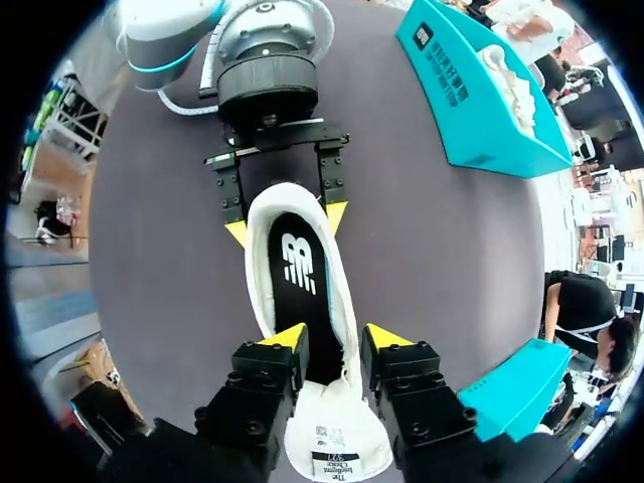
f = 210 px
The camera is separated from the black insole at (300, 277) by 20 cm.
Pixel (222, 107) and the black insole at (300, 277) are 16 cm apart.
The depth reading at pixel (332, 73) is 25 cm.
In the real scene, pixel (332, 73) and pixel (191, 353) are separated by 46 cm, point to point.
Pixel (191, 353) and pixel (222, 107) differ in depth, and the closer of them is pixel (222, 107).
